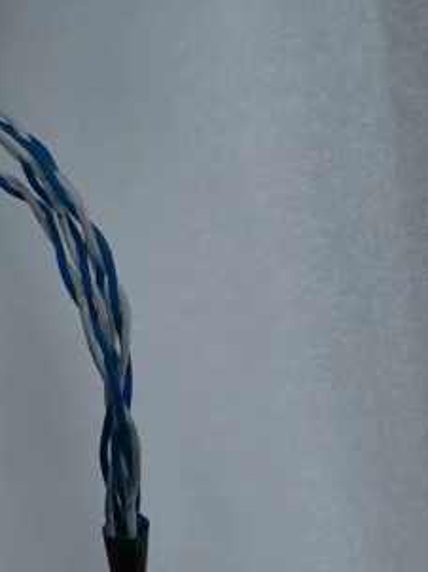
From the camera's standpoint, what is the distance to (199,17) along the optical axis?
156mm

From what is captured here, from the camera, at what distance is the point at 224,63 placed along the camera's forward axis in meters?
0.159

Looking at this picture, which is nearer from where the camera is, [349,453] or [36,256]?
[36,256]

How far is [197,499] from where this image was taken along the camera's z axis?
18.2cm

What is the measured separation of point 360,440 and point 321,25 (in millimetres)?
96

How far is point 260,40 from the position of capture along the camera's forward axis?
0.521 ft

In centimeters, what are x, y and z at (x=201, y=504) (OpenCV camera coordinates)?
(-0.3, 5.3, 18.3)

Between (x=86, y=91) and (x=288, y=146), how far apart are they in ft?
0.149

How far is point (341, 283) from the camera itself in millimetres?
175

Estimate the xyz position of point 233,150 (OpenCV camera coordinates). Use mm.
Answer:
(4, -29, 164)

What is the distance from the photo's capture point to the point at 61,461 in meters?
0.175

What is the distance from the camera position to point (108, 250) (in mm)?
163

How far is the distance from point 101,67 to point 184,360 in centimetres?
6.8

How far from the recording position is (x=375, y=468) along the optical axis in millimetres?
187

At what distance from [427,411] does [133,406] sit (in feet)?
0.231

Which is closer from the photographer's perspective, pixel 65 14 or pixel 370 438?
pixel 65 14

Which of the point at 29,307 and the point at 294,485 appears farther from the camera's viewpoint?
the point at 294,485

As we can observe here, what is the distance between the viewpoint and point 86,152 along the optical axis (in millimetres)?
159

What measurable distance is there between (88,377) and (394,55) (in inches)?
3.85

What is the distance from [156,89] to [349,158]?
45 millimetres

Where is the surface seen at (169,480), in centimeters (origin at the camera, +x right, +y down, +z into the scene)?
(-1.1, 4.6, 18.0)
